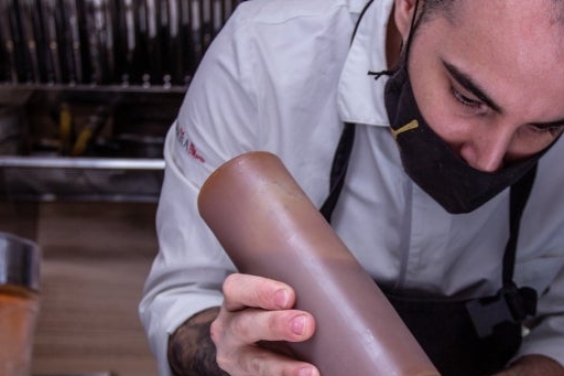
The spot at [228, 119] or the plastic squeeze bottle at [329, 293]: which one is farther away from the camera? Answer: the spot at [228, 119]
What's the depth to the black face mask at [440, 156]? Report lengths in m. Answer: 1.15 meters
How much further away from here is the spot at [53, 39] than the spot at [518, 89]? Report lengths in m. Answer: 1.24 meters
how far away is the spot at [242, 100] from the camera in this shot
Report lengths in m. Answer: 1.30 meters
